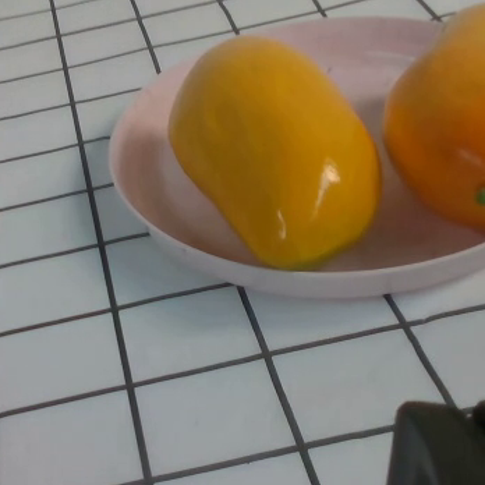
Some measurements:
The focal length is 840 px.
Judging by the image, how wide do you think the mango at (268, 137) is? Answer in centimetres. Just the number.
6.0
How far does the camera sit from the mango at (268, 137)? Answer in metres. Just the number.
0.291
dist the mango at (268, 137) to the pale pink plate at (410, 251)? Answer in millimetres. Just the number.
70
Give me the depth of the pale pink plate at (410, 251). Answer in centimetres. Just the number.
31.1
